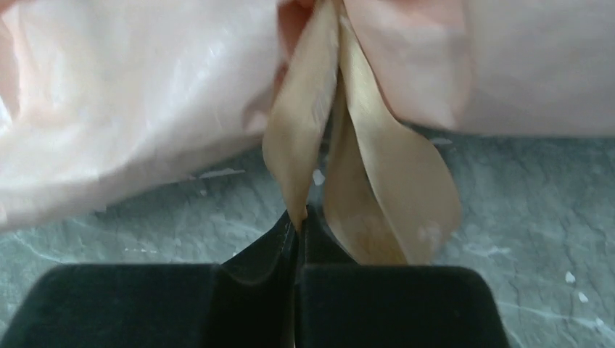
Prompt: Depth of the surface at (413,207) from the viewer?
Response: 0.124m

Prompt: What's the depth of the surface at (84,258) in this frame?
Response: 0.180m

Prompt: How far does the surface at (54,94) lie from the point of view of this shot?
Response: 0.092m

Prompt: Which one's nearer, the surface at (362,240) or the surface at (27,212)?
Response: The surface at (27,212)

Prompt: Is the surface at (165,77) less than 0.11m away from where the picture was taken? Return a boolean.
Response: True

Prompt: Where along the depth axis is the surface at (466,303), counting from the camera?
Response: 0.031m

